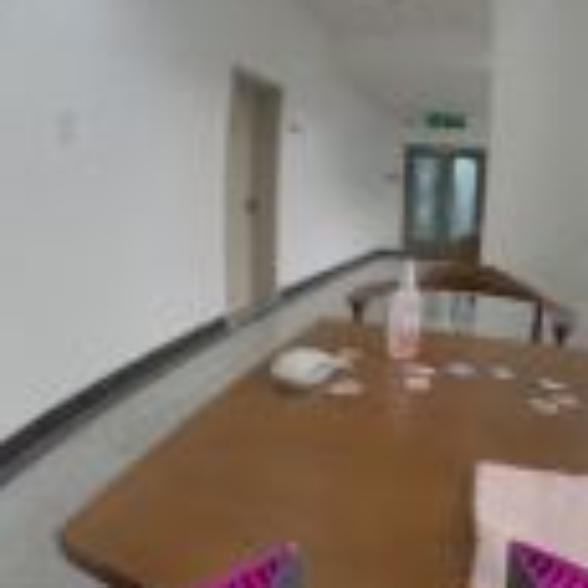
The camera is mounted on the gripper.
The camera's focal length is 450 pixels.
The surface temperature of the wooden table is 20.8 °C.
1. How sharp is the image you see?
The image is blurry and low in resolution, so fine details are hard to make out.
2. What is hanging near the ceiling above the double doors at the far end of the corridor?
A green sign
3. farther from camera: the spot at pixel (513, 150) or the bottle at (401, 319)? Answer in JSON.
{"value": "spot at pixel (513, 150)"}
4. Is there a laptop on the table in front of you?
No, there isn't.
5. Which is closer to where the photo was taken from, the point at (386, 498) or the spot at pixel (529, 191)? Answer in JSON.
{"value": "point at (386, 498)"}
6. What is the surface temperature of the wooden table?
20.8 °C
